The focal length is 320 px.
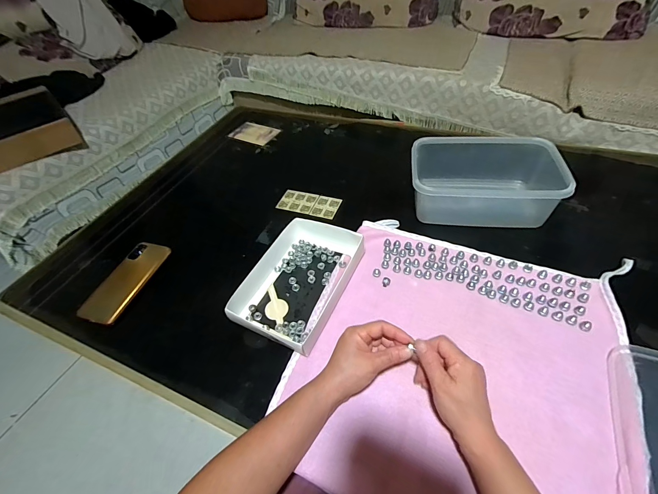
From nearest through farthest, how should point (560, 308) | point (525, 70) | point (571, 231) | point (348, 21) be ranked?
point (560, 308) < point (571, 231) < point (525, 70) < point (348, 21)

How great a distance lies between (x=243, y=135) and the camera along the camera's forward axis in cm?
83.3

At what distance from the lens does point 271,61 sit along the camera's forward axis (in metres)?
1.309

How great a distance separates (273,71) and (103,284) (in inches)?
44.46

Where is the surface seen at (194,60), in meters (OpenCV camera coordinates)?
(-0.564, -0.785, 1.335)

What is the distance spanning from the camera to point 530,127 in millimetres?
1075

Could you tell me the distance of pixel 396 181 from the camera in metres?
0.654

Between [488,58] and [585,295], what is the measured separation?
109.0 centimetres

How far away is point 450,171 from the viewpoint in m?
0.635

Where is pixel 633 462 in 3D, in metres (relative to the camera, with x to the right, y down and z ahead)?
(0.308, 0.218, 0.321)

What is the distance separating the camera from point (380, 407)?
37.9 cm

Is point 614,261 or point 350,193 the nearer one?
point 614,261

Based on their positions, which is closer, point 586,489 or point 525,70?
point 586,489

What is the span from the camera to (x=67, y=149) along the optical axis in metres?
0.900

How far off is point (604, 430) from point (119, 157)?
133.1 cm

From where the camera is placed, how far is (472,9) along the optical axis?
4.386 ft

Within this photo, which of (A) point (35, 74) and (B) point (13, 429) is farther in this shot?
(A) point (35, 74)

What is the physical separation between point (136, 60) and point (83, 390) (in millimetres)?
1227

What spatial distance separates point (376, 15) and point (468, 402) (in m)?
1.652

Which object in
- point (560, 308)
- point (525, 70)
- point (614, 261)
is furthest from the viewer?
point (525, 70)

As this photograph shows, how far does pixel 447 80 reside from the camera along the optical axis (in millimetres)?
1102

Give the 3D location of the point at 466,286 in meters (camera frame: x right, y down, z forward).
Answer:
(0.207, 0.060, 0.478)

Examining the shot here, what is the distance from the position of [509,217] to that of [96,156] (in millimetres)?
1149
